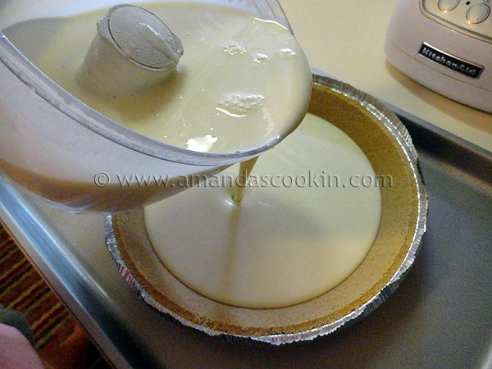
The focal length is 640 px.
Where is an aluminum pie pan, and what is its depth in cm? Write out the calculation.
Position in the image: (342, 296)
Edges: (167, 313), (418, 173)
Size in pixels = sqrt((418 - 167)^2 + (313 - 173)^2) = 287 px
Physical size ≈ 21.1 cm
Depth = focal length * physical size / size in pixels = 640 * 21.1 / 287 = 47.1 cm
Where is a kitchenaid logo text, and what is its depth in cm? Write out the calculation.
Position in the image: (450, 61)
Edges: (420, 48), (480, 74)
Size in pixels = sqrt((480 - 420)^2 + (74 - 48)^2) = 65 px
Physical size ≈ 5.4 cm
Depth = focal length * physical size / size in pixels = 640 * 5.4 / 65 = 53.2 cm
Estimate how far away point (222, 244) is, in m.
0.482
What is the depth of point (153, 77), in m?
0.385
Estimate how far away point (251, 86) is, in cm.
39.5
